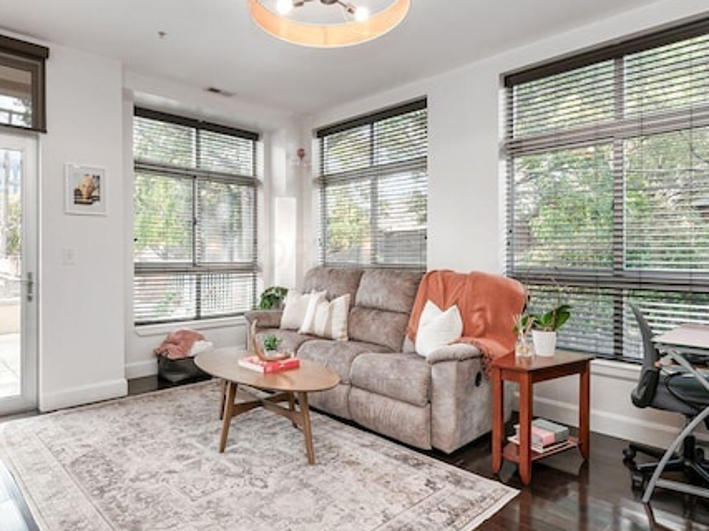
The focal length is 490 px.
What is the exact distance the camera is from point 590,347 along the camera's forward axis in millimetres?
3653

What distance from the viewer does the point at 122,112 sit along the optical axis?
402 centimetres

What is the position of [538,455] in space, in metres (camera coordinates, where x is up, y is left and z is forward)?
(-1.04, -1.00, 2.85)

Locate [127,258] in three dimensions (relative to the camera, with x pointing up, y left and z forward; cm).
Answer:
(7, 211, 434)

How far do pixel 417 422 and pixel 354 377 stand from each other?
550mm

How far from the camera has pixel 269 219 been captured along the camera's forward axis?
18.2 feet

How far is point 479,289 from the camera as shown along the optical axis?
3.65 meters

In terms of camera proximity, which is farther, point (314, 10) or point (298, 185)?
point (298, 185)

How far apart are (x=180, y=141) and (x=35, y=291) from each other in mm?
2071

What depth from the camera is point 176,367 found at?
171 inches

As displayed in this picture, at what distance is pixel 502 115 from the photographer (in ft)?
13.0

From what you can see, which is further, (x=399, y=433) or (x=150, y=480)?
(x=399, y=433)

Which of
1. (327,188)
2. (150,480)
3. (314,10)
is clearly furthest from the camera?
(327,188)

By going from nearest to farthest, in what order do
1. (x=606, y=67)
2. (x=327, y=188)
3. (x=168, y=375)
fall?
(x=606, y=67) → (x=168, y=375) → (x=327, y=188)

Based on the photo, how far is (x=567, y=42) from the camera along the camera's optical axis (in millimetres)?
3612

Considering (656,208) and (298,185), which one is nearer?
(656,208)

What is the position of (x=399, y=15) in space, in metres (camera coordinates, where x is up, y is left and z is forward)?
(1.20, -0.20, 2.35)

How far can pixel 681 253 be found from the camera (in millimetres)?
3279

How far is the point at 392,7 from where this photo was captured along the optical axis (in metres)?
2.38

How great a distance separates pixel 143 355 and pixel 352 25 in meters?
3.50

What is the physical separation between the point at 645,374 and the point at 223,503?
2262 mm

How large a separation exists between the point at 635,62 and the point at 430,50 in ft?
4.46

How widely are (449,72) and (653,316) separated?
242 centimetres
